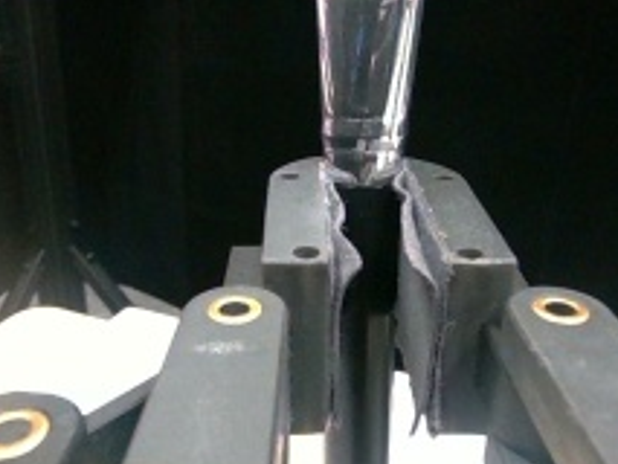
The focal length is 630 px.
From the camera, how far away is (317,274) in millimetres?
82

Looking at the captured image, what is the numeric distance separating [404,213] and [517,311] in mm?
27

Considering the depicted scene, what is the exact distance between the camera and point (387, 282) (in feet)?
0.326

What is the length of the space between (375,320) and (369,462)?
0.027m

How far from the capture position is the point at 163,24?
123.2 cm

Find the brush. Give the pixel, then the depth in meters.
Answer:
(364,372), 0.101 meters

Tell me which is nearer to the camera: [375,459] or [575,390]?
[575,390]

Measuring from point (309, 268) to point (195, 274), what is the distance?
1.317m

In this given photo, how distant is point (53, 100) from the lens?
1288 mm

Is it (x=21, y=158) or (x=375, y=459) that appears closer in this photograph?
(x=375, y=459)

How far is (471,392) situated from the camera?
84 millimetres

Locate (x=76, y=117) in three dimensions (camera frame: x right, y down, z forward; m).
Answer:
(-0.496, -0.245, 1.359)

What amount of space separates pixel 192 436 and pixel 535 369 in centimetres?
3.6

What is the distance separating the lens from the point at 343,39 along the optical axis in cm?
8.8

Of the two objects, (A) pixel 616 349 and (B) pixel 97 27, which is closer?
(A) pixel 616 349

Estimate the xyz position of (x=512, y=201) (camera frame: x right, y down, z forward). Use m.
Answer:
(0.336, -0.050, 1.036)

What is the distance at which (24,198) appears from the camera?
1.366 metres

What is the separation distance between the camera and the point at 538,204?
1.022 meters
